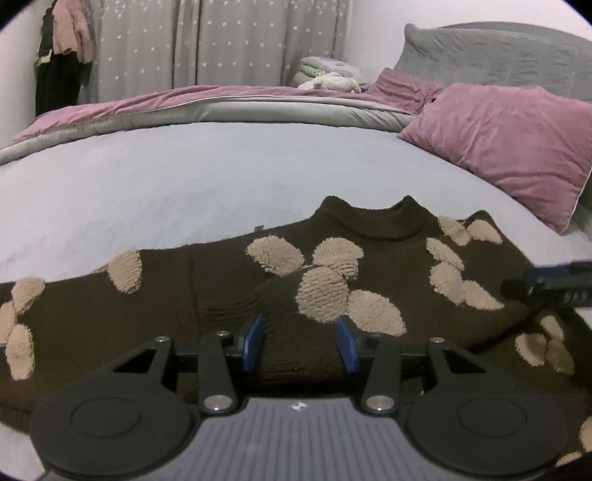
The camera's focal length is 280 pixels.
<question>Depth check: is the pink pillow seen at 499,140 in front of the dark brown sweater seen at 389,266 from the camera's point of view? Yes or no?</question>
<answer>No</answer>
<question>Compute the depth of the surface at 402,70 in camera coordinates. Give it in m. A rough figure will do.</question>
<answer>1.22 m</answer>
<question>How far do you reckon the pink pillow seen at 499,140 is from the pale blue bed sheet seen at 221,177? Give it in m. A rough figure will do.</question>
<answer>0.67 m</answer>
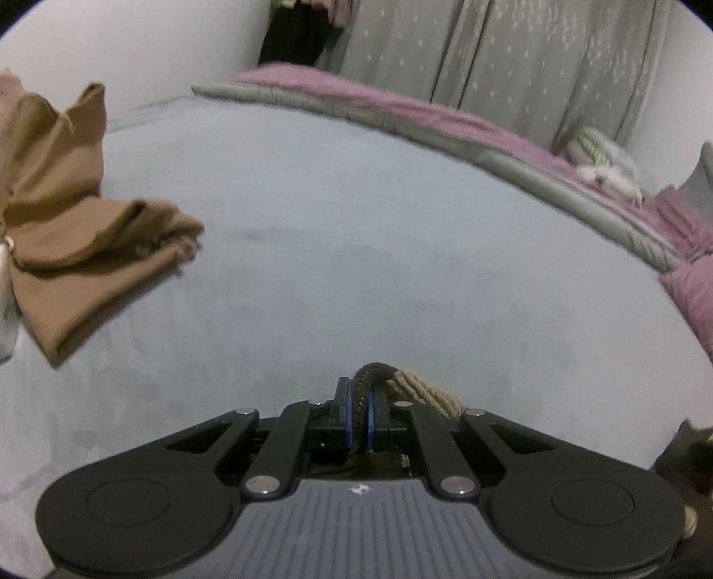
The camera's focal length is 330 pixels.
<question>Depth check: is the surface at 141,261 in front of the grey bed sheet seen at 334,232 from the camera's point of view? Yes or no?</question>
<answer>Yes</answer>
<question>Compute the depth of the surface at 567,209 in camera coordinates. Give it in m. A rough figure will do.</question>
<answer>0.76 m</answer>
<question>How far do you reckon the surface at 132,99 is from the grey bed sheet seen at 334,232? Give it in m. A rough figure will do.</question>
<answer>1.62 m</answer>
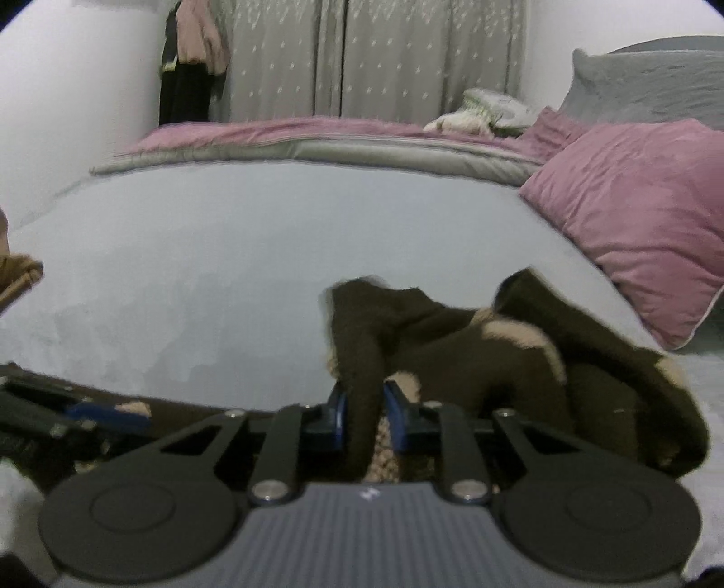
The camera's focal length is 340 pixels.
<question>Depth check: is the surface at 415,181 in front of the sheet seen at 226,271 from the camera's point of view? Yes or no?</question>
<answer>No</answer>
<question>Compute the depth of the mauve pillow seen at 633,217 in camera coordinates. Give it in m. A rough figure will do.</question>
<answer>0.39 m</answer>
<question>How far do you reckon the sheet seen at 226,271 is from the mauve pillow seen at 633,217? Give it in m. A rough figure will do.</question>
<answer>0.62 m</answer>
